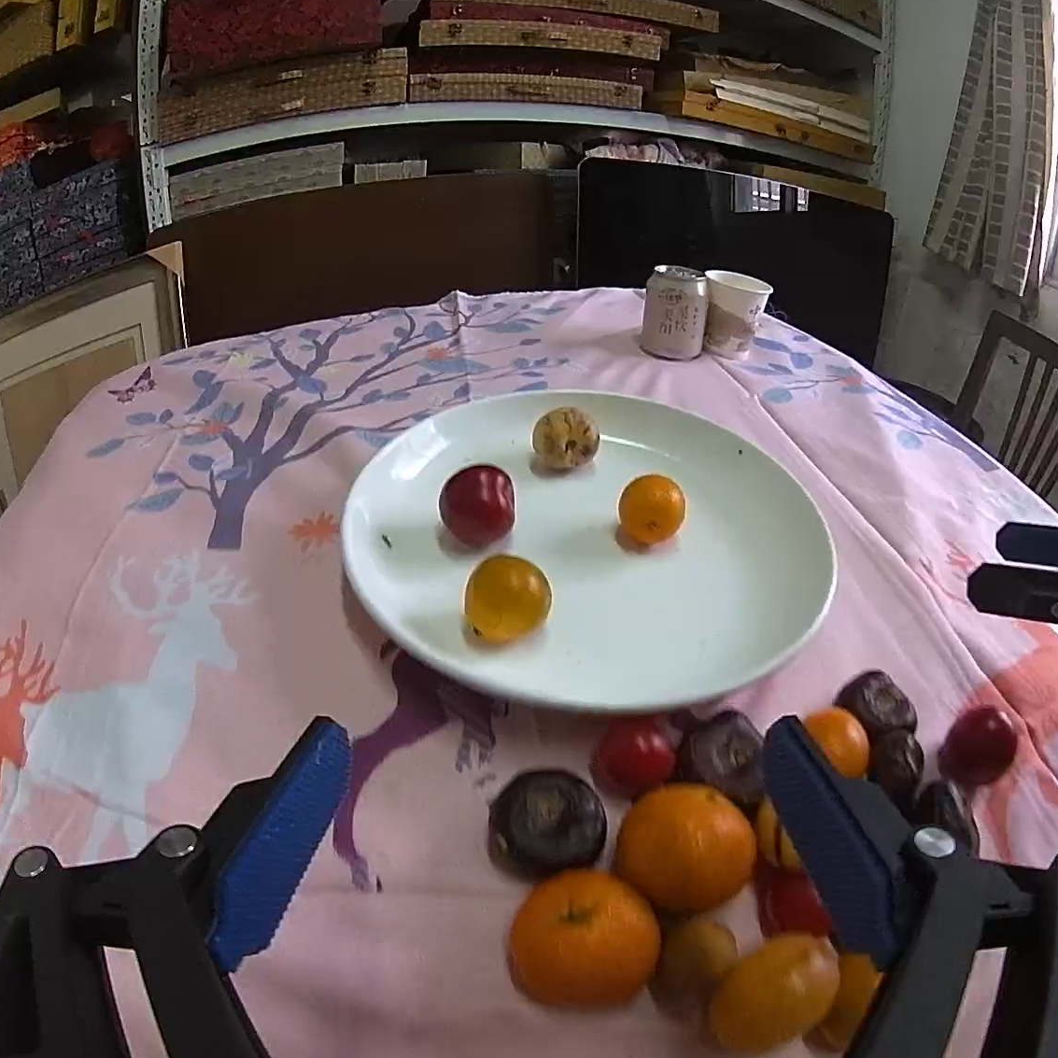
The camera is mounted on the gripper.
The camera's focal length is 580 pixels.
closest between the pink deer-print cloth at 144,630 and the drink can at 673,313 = pink deer-print cloth
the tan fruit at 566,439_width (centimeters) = 4.1
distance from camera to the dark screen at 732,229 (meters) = 1.158
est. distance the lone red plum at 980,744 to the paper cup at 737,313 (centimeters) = 47.8
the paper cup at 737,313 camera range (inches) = 20.8
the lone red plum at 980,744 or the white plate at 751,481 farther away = white plate
